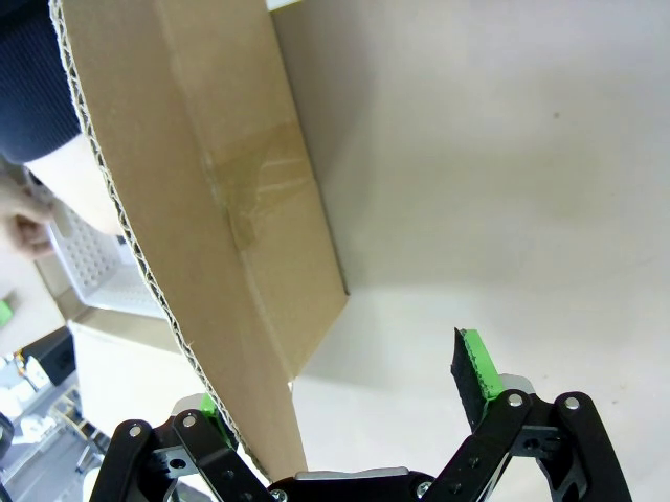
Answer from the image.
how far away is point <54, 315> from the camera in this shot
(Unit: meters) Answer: About 0.38m from the camera.
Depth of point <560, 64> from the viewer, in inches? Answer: About 6in from the camera.
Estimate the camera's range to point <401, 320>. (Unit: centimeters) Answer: Depth: 30cm.
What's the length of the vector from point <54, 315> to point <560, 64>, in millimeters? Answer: About 547mm, straight-line.
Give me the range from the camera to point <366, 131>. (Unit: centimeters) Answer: It's roughly 23cm from the lens.
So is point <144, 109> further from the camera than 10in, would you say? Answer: nope
